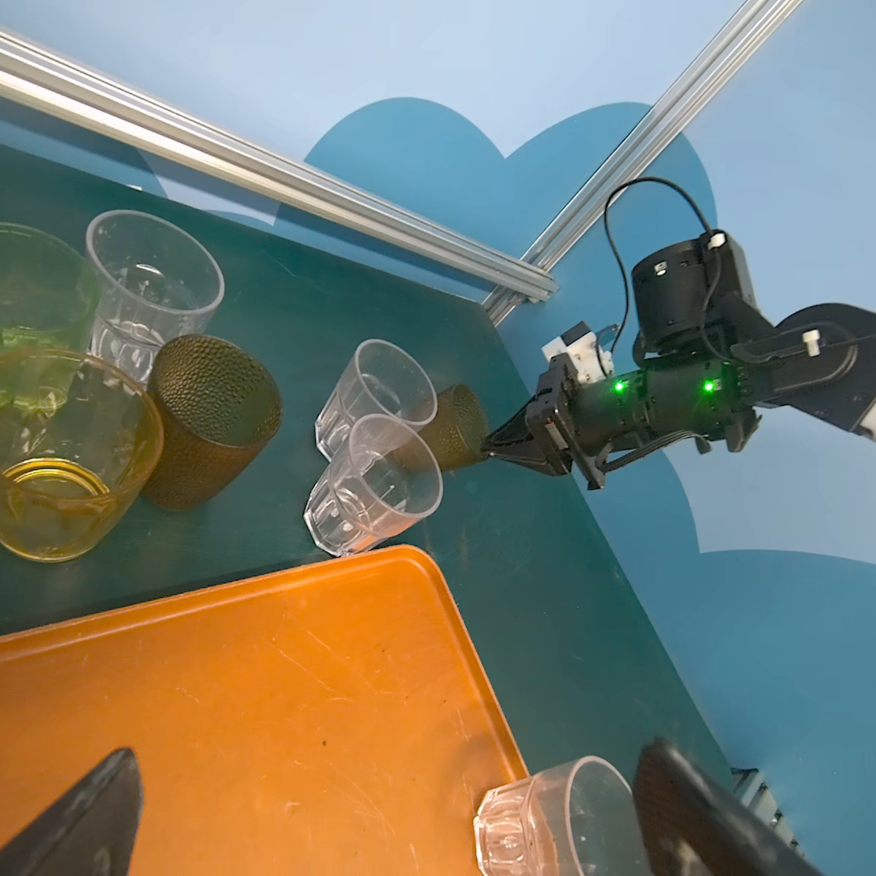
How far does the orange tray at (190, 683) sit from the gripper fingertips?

roughly 23.5 centimeters

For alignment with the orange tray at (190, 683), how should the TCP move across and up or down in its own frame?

11.4 centimeters to the left, 14.1 centimeters down

